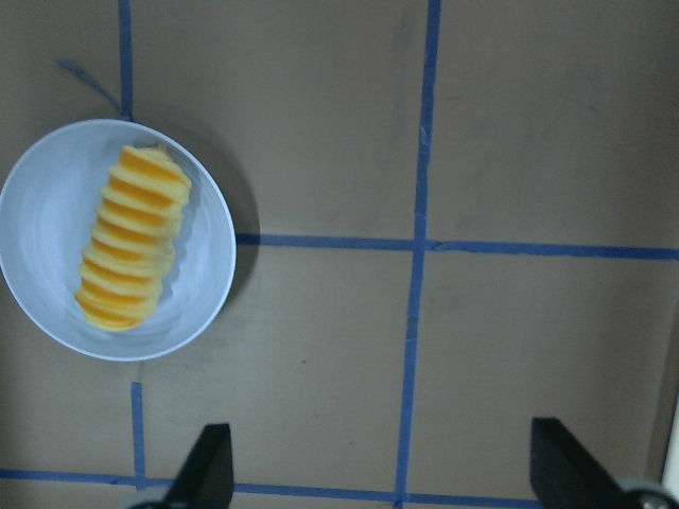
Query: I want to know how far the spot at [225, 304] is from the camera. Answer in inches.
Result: 17.0 in
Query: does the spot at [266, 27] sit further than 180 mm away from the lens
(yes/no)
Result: Yes
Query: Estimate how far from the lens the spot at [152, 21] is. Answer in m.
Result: 0.389 m
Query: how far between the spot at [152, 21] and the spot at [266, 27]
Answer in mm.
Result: 92 mm
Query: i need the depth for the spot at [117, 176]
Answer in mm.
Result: 378 mm
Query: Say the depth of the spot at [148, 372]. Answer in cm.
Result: 44.7 cm
